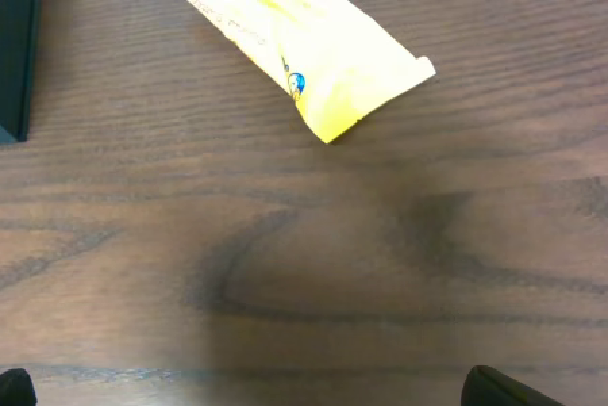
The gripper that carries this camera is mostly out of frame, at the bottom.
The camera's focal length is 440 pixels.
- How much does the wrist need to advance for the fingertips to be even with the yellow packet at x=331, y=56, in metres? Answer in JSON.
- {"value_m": 0.131}
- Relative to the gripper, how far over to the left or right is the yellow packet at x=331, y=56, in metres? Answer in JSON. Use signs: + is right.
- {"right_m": 0.038}
